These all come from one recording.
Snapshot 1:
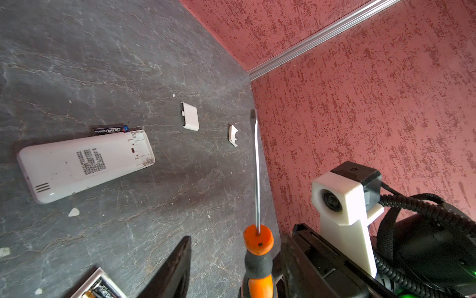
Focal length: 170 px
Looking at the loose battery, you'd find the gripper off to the right in this shot.
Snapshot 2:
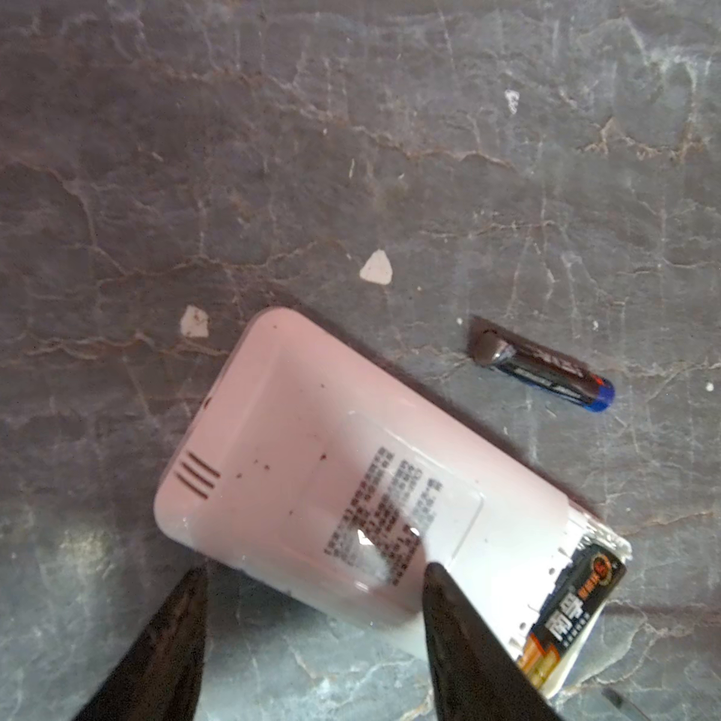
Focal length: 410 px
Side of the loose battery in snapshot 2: right.
